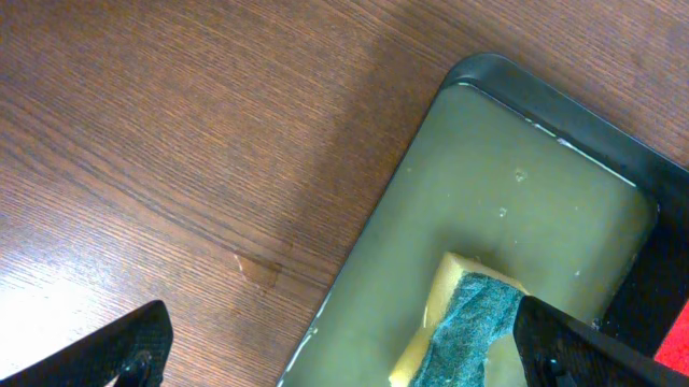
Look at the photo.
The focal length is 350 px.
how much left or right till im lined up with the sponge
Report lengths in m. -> right: 0.076
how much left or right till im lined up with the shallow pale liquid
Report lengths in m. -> right: 0.101
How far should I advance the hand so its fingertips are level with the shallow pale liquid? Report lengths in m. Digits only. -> 0.134
